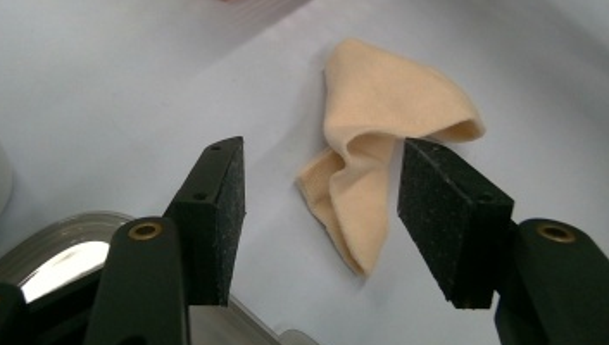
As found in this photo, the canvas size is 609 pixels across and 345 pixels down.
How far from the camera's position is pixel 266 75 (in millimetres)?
206

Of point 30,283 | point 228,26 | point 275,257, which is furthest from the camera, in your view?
point 228,26

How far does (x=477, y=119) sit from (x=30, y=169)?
200 mm

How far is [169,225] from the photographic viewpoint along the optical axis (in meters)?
0.073

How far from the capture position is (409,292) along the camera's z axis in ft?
0.586

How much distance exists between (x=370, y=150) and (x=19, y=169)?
15.3 centimetres

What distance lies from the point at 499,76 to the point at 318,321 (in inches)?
8.36

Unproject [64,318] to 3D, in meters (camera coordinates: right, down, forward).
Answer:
(-0.042, 0.026, 0.064)

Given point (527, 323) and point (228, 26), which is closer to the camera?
point (527, 323)

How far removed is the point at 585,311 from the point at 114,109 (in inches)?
7.12

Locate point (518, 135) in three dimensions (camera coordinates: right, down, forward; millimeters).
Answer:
(137, -24, 246)

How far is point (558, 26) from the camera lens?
31.7 cm

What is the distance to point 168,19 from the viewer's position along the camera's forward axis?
0.202 meters

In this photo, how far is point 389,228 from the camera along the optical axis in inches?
7.46

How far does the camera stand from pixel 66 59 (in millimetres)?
174

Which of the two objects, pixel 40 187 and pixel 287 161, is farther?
pixel 287 161

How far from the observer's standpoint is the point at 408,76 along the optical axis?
191 mm

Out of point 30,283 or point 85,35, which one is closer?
point 30,283

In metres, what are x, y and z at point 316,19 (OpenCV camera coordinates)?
(0.007, -0.097, 0.236)

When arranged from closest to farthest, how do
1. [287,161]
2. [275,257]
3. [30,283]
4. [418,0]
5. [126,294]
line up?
[126,294] → [30,283] → [275,257] → [287,161] → [418,0]

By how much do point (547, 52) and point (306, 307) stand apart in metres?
0.276

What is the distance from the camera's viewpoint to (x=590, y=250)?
0.220 feet
